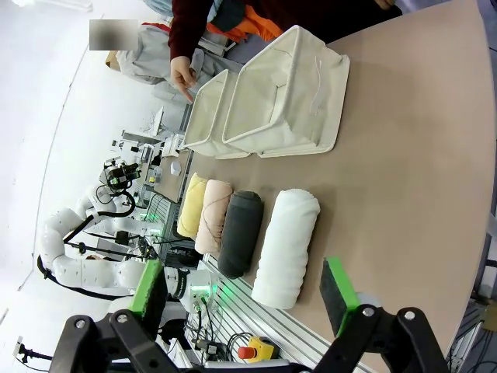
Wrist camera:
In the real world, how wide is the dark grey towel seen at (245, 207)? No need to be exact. 8 centimetres
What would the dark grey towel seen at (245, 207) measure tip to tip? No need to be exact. 21 centimetres
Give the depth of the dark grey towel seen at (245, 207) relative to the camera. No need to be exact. 63 centimetres
